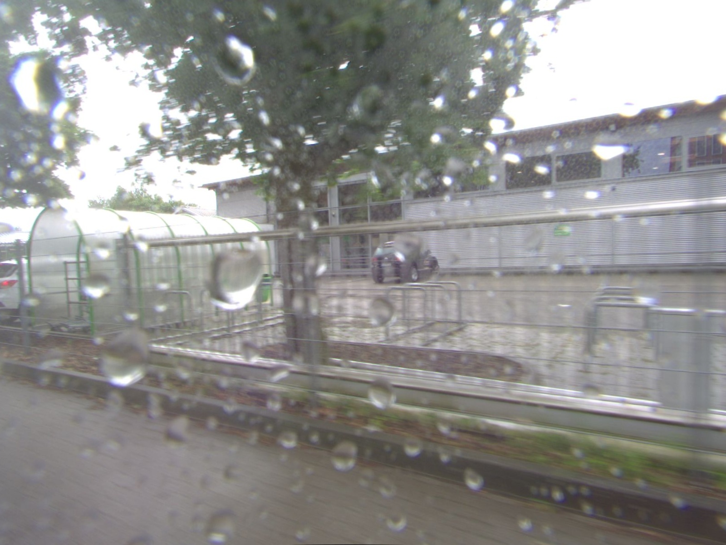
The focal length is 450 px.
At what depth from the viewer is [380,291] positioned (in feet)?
10.5

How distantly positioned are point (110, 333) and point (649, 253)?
29.3 feet

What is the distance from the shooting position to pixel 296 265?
4.02 metres

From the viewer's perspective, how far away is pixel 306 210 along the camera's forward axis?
4286mm

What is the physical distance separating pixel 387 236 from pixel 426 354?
9.31 feet

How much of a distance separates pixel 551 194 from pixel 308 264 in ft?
68.5

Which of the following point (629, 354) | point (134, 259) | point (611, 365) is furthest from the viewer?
point (629, 354)

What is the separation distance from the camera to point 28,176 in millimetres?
8631

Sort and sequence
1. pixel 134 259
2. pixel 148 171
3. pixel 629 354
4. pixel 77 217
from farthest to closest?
1. pixel 77 217
2. pixel 629 354
3. pixel 134 259
4. pixel 148 171

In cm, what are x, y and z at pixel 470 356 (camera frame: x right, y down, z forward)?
(133, 101, 558)

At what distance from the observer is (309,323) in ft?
11.6

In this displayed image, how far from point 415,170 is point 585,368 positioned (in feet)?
10.3

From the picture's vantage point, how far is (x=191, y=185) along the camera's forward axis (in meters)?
5.40

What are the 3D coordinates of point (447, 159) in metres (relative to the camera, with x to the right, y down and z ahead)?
(0.66, -0.85, 3.55)

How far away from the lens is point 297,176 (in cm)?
429

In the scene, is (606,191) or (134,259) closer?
(134,259)

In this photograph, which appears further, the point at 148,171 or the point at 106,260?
the point at 106,260

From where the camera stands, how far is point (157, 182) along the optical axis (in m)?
4.67

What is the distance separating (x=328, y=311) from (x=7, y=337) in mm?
7250

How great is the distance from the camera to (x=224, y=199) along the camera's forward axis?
32703 millimetres

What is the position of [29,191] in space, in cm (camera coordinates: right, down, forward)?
(-714, -167, 932)

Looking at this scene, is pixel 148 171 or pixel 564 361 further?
pixel 564 361

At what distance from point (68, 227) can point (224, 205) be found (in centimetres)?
2410
